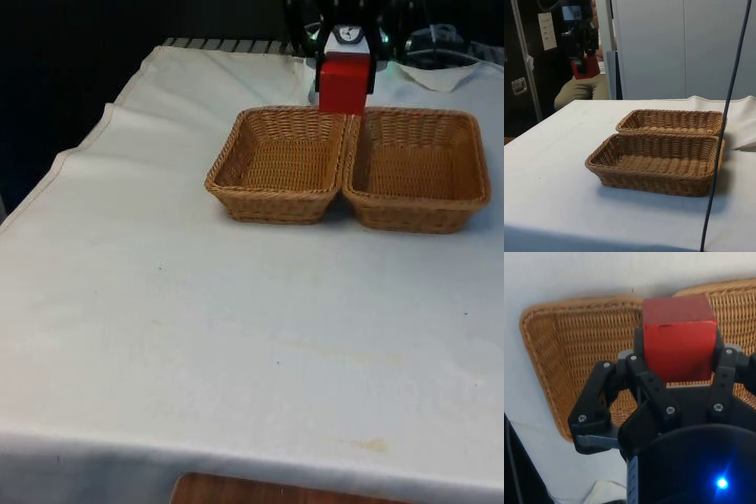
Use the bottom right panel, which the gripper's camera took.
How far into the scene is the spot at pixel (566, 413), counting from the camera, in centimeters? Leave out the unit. 58.9
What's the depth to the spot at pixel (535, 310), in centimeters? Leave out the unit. 42.4
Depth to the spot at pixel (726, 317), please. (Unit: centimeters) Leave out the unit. 49.7
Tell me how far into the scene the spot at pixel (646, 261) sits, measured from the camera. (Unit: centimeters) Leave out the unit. 44.7
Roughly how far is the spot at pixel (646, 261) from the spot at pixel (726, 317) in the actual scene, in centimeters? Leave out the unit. 15.4
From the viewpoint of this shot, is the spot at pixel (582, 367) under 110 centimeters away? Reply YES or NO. YES
